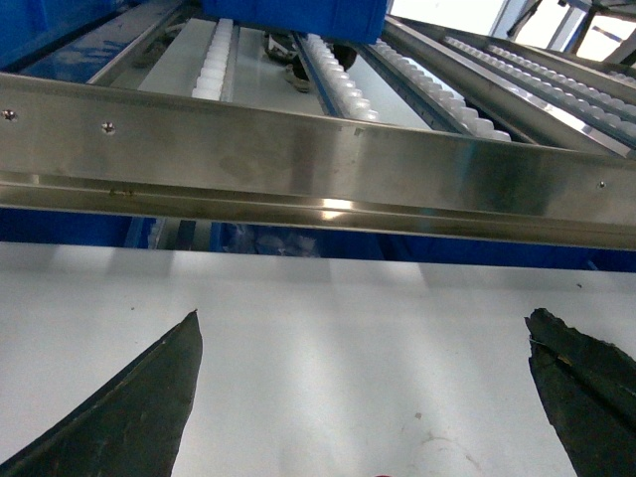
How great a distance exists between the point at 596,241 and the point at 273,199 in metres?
0.34

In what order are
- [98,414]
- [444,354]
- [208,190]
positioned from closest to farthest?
[98,414]
[208,190]
[444,354]

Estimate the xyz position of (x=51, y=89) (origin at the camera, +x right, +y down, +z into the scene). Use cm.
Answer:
(-16.8, -9.5, 24.3)

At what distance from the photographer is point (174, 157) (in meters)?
0.28

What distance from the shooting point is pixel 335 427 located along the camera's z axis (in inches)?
12.21

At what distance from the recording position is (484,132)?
0.43m

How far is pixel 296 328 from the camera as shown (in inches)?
14.40

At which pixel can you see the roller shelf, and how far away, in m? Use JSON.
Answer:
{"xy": [338, 83], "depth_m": 0.479}

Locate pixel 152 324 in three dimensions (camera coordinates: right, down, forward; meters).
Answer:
(-0.148, 0.067, 0.337)

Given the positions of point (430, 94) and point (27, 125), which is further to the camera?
point (430, 94)

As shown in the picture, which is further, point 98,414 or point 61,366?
point 61,366

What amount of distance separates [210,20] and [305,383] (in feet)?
2.04

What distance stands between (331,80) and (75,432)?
49.8 cm

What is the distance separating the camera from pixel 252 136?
0.916ft

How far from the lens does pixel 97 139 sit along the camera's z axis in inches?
10.43

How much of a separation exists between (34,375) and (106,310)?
0.221 feet

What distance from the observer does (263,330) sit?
0.36 meters

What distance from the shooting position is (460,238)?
381 mm
